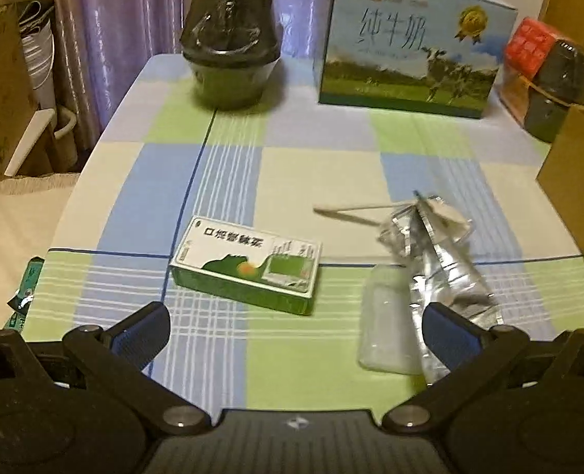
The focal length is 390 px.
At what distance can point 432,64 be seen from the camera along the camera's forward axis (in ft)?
1.58

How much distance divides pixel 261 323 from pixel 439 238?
150 millimetres

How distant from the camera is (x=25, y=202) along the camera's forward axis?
2.335 feet

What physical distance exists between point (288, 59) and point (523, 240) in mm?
487

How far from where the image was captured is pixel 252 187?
40.3cm

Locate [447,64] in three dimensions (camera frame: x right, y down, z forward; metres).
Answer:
(0.224, -0.245, 0.482)

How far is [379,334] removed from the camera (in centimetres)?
30.1

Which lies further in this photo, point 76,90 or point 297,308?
point 76,90

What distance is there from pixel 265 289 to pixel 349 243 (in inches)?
4.35

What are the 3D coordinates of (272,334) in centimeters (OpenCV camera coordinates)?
(-1.5, 7.6, 29.5)

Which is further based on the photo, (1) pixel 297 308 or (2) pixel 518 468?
(1) pixel 297 308

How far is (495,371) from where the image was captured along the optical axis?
73 mm

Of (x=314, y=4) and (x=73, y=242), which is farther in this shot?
(x=314, y=4)

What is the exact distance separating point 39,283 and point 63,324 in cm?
5.4

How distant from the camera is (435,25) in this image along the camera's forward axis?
0.44 meters

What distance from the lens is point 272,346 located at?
0.29 metres

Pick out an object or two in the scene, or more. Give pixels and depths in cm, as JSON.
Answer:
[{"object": "table", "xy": [320, 163], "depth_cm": 44.1}, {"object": "crumpled foil pouch", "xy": [447, 266], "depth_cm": 25.2}, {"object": "wrapped dark pot", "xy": [229, 44], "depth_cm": 40.7}, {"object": "thin stick", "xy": [348, 208], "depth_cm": 39.1}, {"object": "green box", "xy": [248, 269], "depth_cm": 29.8}, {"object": "blue milk case", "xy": [413, 49], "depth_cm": 46.6}]

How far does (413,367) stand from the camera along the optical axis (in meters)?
0.28
